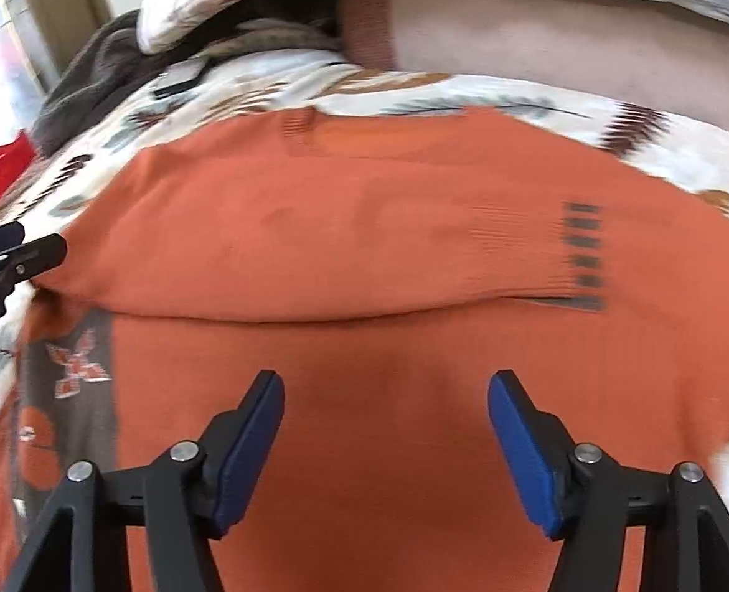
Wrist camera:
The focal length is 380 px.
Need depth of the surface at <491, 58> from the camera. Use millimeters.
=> 381
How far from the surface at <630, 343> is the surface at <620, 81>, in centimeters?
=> 36.3
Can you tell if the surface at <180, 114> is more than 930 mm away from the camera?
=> No.
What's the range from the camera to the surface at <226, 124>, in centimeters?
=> 33.3
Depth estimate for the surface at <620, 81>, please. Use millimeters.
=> 325
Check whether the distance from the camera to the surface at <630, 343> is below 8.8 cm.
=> No.
